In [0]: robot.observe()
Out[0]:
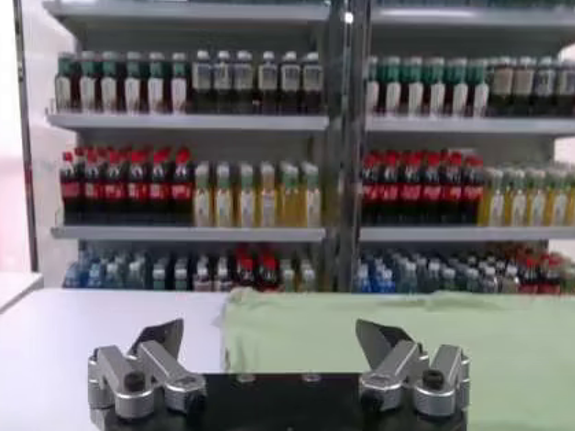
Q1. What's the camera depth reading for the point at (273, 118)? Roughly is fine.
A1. 1.5 m

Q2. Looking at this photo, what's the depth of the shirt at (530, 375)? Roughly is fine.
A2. 0.5 m

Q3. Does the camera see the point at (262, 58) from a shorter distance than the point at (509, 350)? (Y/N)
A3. N

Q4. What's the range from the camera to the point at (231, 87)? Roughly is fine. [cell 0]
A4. 1.5 m

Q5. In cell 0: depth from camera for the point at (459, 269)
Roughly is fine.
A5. 1.7 m

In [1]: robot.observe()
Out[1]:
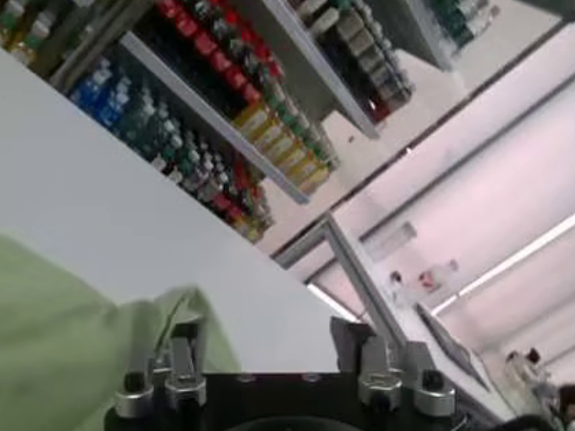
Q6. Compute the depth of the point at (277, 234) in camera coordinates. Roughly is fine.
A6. 1.9 m

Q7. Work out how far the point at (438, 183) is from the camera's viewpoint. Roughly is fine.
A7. 2.8 m

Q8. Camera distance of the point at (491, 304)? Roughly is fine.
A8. 3.7 m

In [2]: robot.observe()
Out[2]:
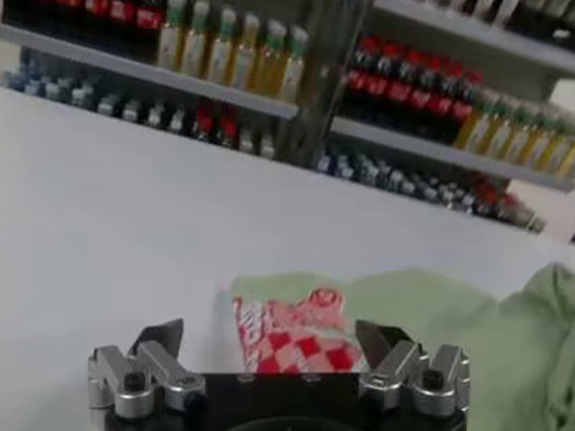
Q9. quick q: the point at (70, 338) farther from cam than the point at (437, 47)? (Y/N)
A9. N

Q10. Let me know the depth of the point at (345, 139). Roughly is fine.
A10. 1.7 m

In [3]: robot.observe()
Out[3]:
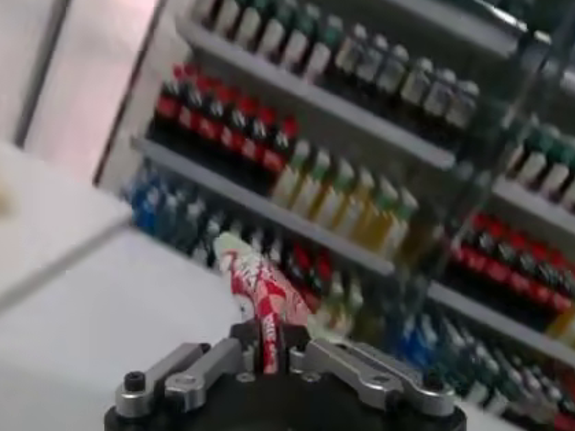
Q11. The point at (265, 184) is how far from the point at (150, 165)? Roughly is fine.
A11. 0.5 m

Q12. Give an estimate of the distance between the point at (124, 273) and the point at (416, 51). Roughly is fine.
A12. 1.4 m

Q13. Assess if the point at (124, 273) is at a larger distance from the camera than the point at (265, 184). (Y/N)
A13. N

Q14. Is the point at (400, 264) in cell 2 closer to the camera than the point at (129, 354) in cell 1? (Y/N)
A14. N

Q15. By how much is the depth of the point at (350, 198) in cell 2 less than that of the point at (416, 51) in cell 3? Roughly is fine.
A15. 1.1 m

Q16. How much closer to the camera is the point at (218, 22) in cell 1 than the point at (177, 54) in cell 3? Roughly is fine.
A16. 0.3 m

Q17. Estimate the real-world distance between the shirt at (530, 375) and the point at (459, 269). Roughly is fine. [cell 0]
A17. 1.2 m

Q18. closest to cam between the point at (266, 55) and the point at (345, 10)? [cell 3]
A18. the point at (266, 55)

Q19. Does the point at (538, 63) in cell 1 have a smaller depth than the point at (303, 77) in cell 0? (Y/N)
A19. N

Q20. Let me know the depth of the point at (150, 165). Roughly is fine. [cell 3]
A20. 1.7 m

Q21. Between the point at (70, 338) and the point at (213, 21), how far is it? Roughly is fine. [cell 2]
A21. 1.2 m

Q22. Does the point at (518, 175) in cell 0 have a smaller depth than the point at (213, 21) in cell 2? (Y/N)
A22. N

